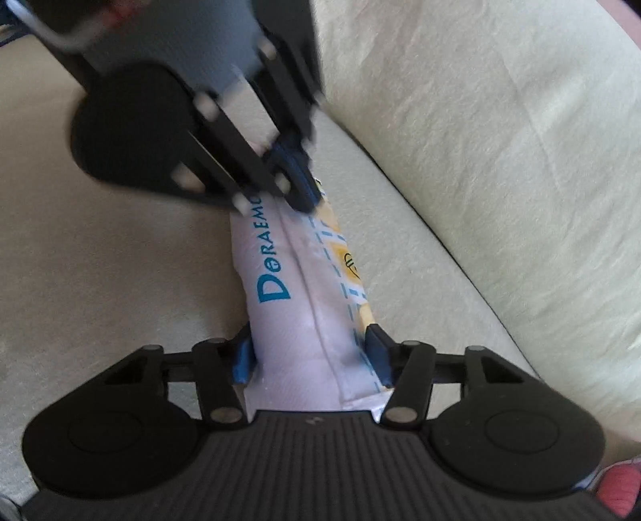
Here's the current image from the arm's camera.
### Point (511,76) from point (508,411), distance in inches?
12.9 inches.

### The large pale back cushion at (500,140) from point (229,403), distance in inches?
13.1 inches.

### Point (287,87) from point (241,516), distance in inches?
5.6 inches.

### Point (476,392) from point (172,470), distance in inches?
2.7 inches.

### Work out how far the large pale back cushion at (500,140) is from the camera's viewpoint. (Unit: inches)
10.0 inches.

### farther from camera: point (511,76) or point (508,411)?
Point (511,76).

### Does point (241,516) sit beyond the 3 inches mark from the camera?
No.

